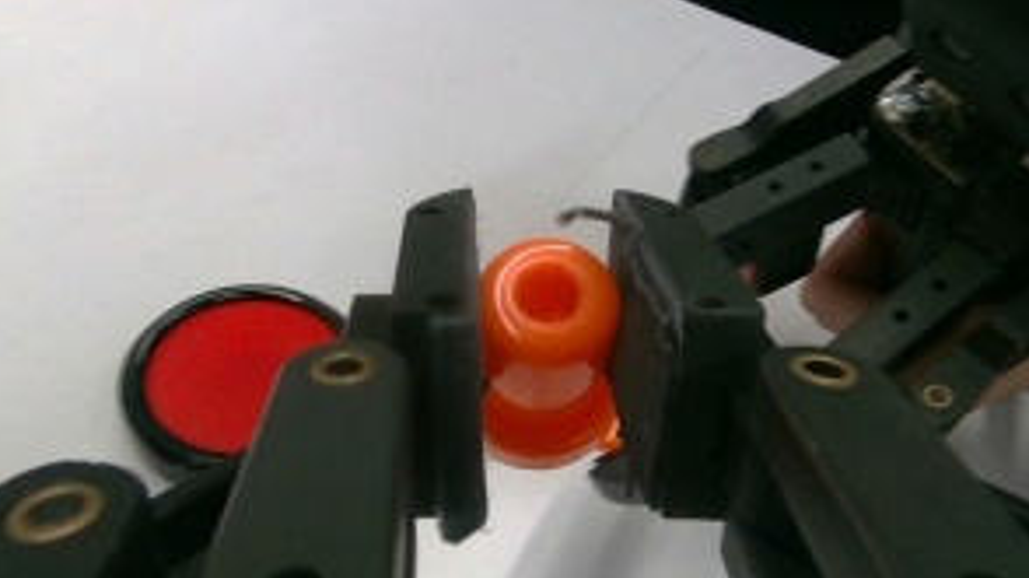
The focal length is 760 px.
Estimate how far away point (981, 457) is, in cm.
26.0
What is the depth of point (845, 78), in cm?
17.2
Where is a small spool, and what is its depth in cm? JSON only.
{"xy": [547, 289], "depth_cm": 10.4}
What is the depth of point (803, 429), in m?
0.067
